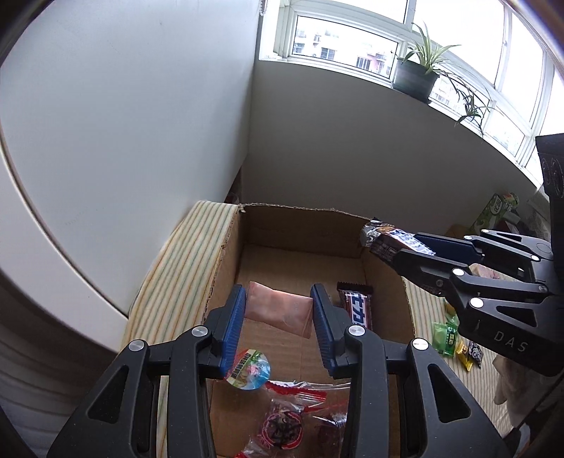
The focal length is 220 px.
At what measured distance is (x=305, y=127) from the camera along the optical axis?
1.976 ft

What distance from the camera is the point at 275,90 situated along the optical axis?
52.5 cm

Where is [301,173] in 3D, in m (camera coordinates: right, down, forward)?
(0.078, -0.207, 0.723)

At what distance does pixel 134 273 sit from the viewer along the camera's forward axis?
18.8 centimetres

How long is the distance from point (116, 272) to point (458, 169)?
990mm

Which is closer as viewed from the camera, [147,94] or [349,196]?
[147,94]

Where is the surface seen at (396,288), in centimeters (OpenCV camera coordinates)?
(11.5, 5.3, 18.5)

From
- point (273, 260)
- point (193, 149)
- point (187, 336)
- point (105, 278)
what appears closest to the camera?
point (187, 336)

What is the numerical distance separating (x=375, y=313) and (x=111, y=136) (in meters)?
0.297

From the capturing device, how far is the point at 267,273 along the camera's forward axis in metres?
0.239

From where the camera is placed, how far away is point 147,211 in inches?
7.94

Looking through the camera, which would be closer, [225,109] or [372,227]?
[372,227]

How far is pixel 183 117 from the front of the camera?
0.230 m

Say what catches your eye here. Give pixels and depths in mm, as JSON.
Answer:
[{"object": "chocolate bar", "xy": [356, 302], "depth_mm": 202}, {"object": "pink packet", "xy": [278, 308], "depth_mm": 113}, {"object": "round jelly cup", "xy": [248, 366], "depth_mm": 154}, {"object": "open cardboard box", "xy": [225, 257], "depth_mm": 187}]

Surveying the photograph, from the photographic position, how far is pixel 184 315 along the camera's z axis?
19.4cm

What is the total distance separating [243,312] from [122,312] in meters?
0.151

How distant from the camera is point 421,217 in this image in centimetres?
78.7
